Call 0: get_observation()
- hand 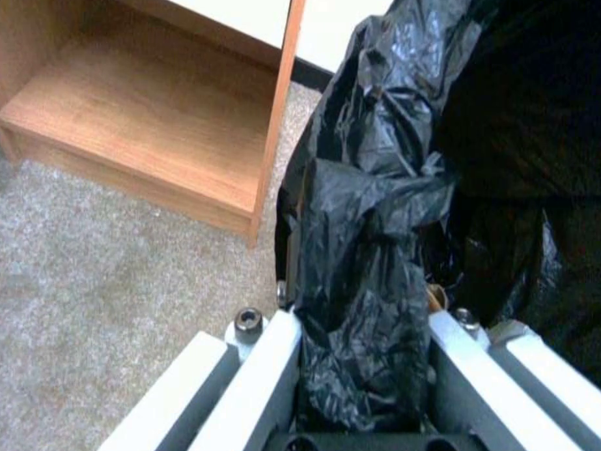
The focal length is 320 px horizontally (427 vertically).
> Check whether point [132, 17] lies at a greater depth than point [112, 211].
Yep
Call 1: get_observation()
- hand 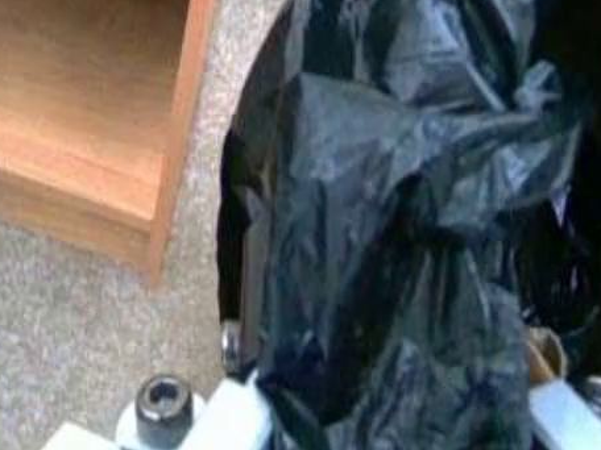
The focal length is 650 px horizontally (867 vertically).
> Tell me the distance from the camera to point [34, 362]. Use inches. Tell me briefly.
In camera coordinates, point [34, 362] has a depth of 19.7 inches.
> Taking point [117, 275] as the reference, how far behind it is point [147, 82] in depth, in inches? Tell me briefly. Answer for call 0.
Depth-wise, point [147, 82] exceeds point [117, 275] by 3.7 inches.
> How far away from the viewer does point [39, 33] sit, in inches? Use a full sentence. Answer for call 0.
From where the picture was taken, point [39, 33] is about 19.3 inches away.
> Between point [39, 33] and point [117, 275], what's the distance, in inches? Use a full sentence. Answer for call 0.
Taking depth into account, point [39, 33] and point [117, 275] are 12.0 inches apart.
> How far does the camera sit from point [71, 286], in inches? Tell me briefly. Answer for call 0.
The camera depth at point [71, 286] is 17.4 inches.
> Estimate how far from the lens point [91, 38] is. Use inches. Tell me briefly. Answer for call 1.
Looking through the camera, point [91, 38] is about 22.9 inches away.
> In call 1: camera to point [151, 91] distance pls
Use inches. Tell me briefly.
The camera is separated from point [151, 91] by 22.6 inches.
